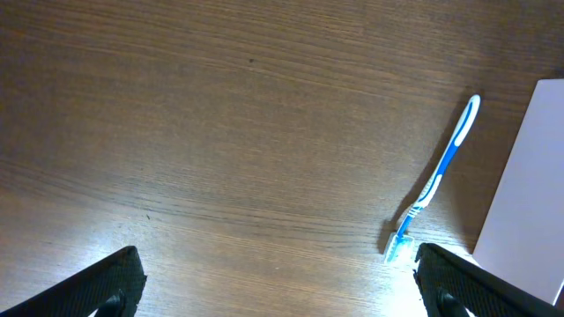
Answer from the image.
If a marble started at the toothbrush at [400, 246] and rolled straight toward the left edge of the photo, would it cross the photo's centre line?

Yes

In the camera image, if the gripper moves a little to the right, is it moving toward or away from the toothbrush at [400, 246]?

Toward

